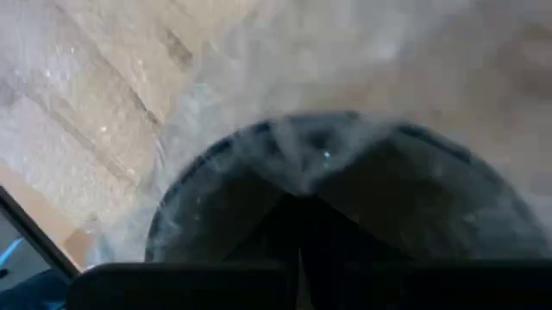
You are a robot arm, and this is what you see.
Say which is more distant from the camera: the spot at pixel 75,39 or the spot at pixel 395,115.
a: the spot at pixel 75,39
b: the spot at pixel 395,115
a
closest to cam between the spot at pixel 388,14 and the spot at pixel 126,197?
a: the spot at pixel 126,197
b: the spot at pixel 388,14
b
Kindly provide the distance between the spot at pixel 388,14 and the spot at pixel 75,39.
a: 163 mm
b: 337 mm
a
For the log: distance between the spot at pixel 395,115 and the spot at pixel 113,77?
a: 149 mm
b: 73 mm
a
Range to the spot at pixel 242,87?
a: 283 mm
b: 1142 mm
c: 141 mm
d: 569 mm
c
